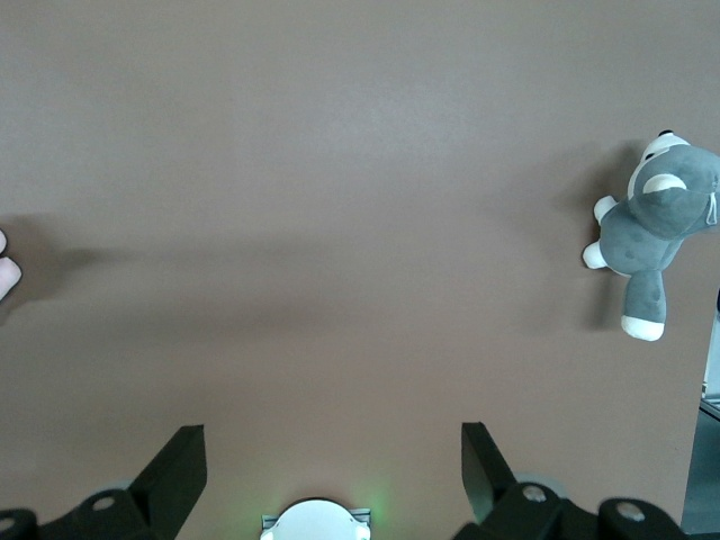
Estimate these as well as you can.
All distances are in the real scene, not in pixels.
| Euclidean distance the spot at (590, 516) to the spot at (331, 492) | 0.71 m |
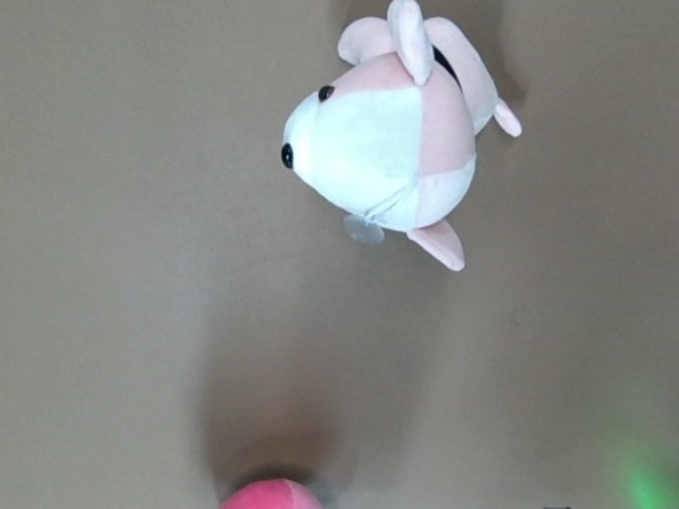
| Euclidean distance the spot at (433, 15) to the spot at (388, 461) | 0.48 m |
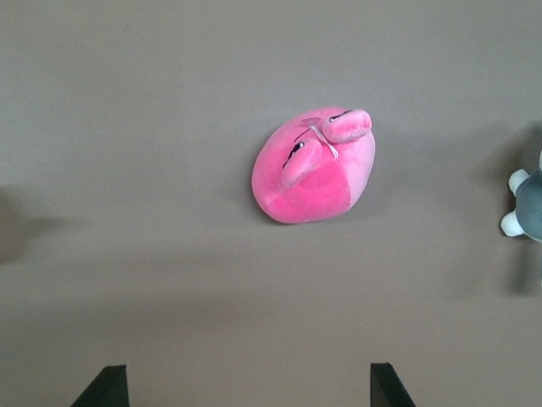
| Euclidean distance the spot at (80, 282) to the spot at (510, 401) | 0.77 m |
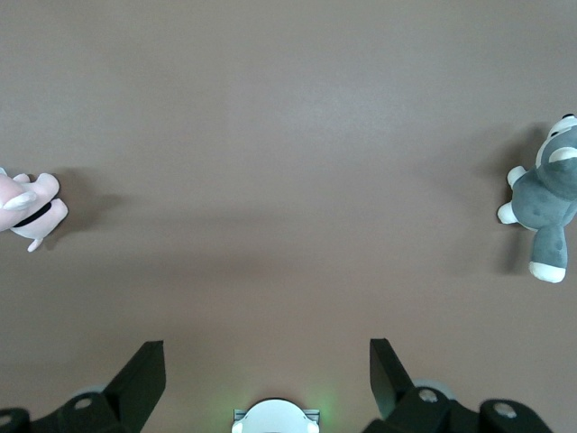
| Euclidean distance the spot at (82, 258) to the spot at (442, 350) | 0.76 m |
